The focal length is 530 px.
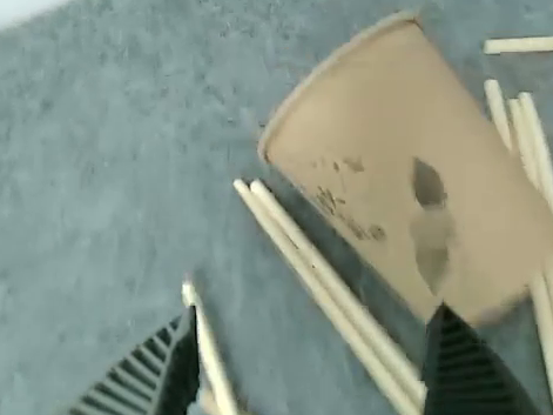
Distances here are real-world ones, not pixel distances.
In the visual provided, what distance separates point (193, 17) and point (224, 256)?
0.383 feet

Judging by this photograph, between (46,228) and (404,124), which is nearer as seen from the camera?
(404,124)

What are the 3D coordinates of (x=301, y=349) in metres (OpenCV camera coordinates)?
(0.010, 0.055, 0.204)

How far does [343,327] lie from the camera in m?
0.203

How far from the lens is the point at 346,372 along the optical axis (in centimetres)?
20.0

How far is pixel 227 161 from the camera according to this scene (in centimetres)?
22.9

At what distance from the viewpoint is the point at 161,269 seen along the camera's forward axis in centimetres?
21.9

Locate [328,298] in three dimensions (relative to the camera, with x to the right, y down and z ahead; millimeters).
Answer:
(20, 36, 207)

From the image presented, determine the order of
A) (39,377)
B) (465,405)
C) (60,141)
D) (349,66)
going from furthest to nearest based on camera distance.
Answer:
(60,141) → (39,377) → (349,66) → (465,405)

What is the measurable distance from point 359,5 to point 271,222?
0.358 ft

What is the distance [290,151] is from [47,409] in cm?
14.3

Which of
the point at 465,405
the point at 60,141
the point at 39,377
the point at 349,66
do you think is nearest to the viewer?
the point at 465,405

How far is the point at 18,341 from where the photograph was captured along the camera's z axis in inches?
8.53

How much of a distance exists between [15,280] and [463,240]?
182mm

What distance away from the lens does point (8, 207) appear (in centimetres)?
23.5

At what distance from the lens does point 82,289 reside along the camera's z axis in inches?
8.66

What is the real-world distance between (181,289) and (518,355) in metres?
0.130

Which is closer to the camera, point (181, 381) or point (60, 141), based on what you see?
point (181, 381)

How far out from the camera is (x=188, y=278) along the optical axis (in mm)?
216

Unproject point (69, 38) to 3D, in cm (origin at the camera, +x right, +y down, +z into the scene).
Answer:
(-10.1, -8.2, 25.9)

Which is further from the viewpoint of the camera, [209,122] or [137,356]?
[209,122]

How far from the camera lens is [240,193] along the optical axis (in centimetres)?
22.5

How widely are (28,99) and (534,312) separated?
9.34 inches
